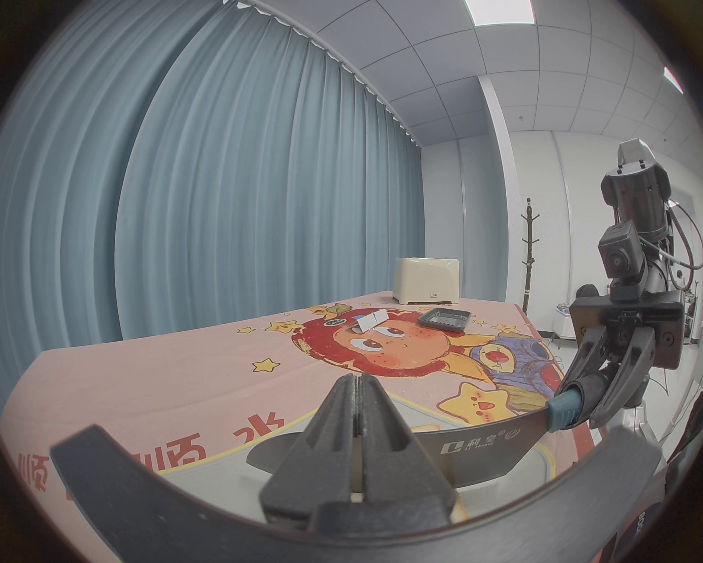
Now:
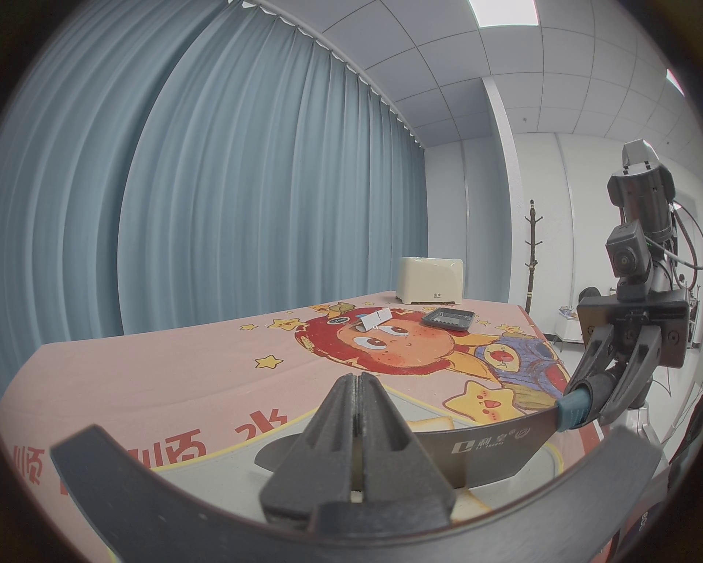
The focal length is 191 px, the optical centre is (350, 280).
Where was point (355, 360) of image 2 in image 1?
[351, 362]
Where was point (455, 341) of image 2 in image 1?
[451, 342]
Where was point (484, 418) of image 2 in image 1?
[478, 419]
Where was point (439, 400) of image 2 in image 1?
[433, 402]
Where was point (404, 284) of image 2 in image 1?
[400, 284]
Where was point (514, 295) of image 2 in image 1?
[511, 293]
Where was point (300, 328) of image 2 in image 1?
[297, 330]
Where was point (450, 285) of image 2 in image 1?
[446, 285]
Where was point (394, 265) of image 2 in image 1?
[391, 266]
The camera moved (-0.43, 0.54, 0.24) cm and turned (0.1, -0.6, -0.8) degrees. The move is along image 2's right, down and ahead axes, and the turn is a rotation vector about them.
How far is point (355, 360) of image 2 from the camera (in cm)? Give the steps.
Same point in image 1: (351, 362)
Lens distortion: small
With the camera's turn undone = (351, 362) rotated by (-0.1, 0.6, 0.8) degrees = (352, 362)
Shift in x = 352 - 355 = -3 px, too small to triangulate
Depth ≈ 25.1 cm
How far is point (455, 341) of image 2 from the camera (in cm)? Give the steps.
Same point in image 1: (451, 342)
Lens distortion: too large to triangulate
Depth ≈ 30.5 cm
